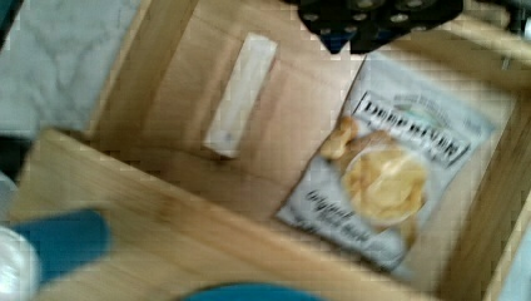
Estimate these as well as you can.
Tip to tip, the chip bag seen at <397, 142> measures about 172 millimetres.
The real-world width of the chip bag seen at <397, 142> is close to 115 millimetres.
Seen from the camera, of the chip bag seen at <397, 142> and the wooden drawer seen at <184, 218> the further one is the chip bag.
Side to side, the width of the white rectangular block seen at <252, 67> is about 28 millimetres.
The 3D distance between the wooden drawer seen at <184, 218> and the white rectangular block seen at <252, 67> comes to 153 millimetres.
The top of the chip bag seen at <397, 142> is 64 millimetres above the counter.
